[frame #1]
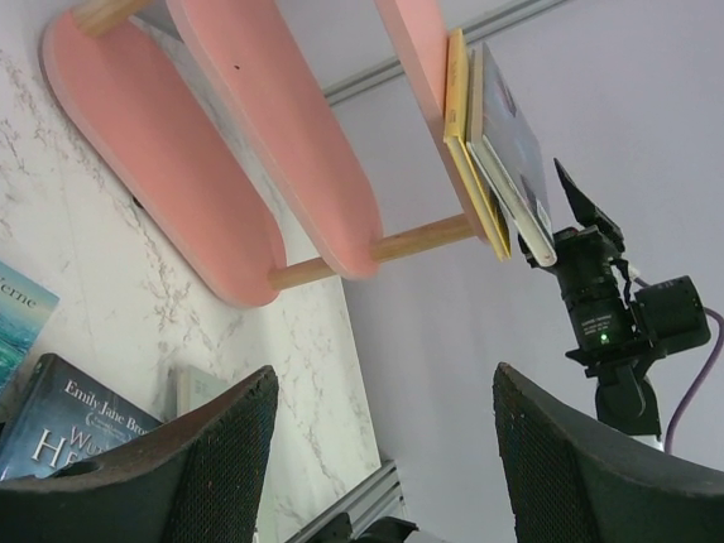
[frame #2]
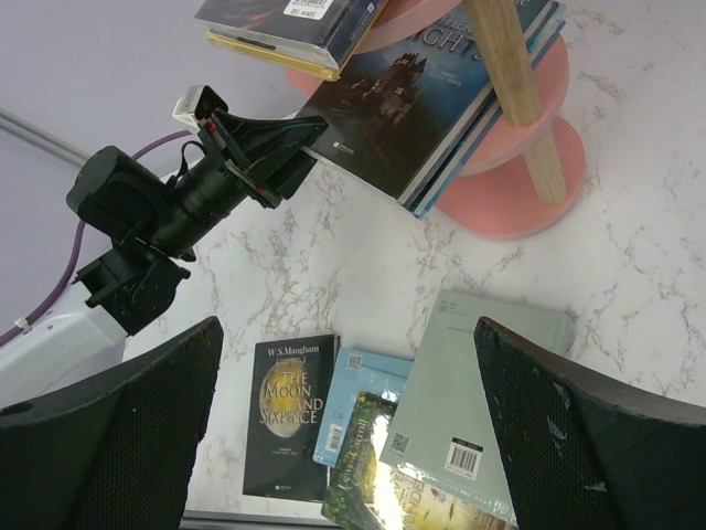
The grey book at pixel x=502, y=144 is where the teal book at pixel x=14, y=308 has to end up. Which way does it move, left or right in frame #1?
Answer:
Right
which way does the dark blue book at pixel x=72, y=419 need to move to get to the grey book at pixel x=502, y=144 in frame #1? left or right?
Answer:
Right
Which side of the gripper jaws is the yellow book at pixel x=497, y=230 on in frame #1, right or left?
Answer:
Right
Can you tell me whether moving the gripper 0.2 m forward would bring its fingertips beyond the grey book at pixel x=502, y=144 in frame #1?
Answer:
No
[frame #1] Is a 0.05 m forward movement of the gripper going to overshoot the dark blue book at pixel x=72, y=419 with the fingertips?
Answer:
No
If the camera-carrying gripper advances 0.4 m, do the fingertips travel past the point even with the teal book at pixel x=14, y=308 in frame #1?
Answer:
Yes
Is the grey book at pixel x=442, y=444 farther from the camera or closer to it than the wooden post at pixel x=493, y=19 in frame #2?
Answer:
Farther
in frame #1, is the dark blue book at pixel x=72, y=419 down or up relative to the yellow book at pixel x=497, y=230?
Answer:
Down
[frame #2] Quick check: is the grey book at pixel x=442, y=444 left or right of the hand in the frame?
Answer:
Right
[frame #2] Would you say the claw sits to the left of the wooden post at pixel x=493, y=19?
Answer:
Yes
